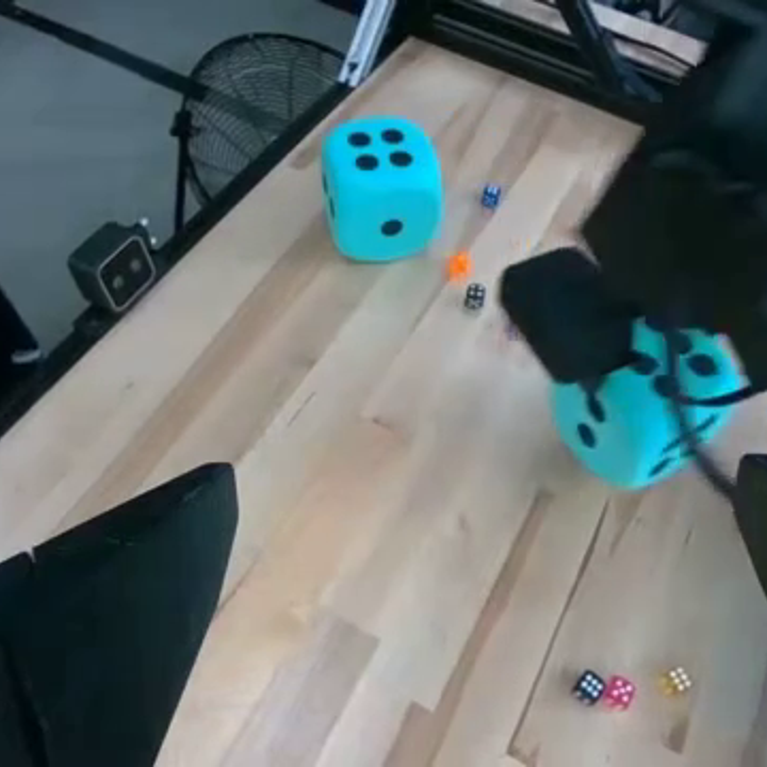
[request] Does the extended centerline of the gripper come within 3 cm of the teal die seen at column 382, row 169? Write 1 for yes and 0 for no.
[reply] 0
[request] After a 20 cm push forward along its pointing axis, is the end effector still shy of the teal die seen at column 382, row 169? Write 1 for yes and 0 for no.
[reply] 1
